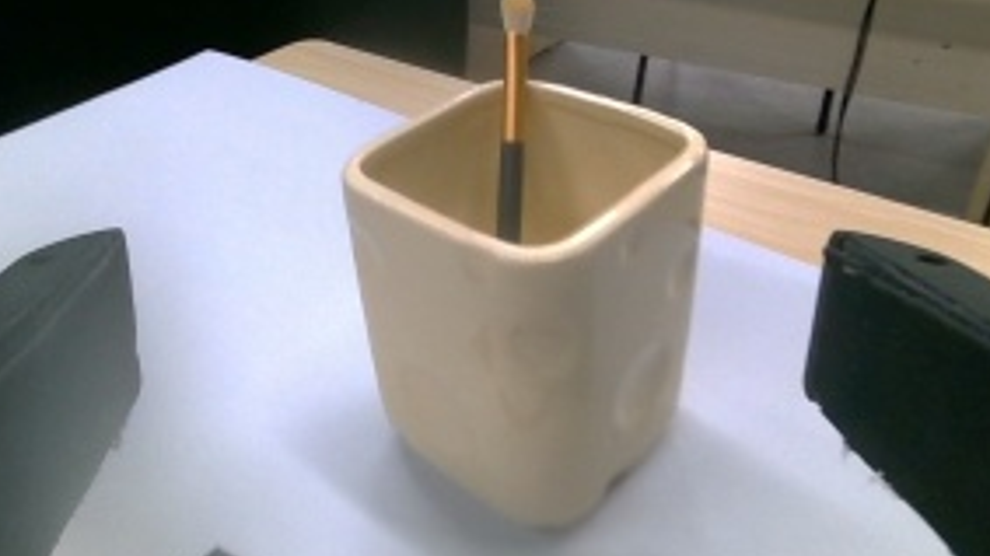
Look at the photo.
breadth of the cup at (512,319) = 3.8 inches.
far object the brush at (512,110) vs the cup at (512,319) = The brush.
